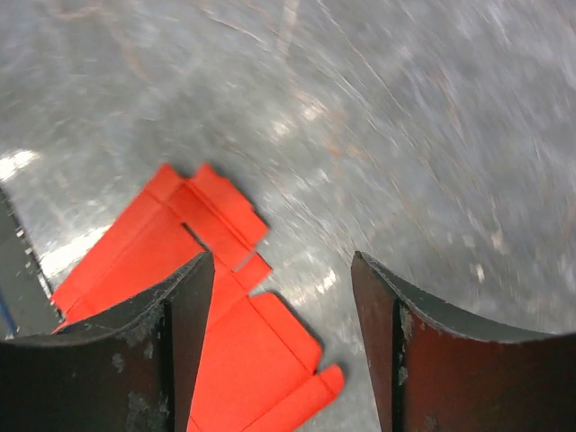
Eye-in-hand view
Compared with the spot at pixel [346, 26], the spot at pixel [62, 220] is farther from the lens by 0.075 m.
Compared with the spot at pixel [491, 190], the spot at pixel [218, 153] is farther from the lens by 0.044 m.
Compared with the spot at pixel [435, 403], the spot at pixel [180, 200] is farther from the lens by 0.218 m.
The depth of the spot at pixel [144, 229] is 0.295 m.
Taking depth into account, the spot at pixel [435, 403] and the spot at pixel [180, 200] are 0.252 m apart.
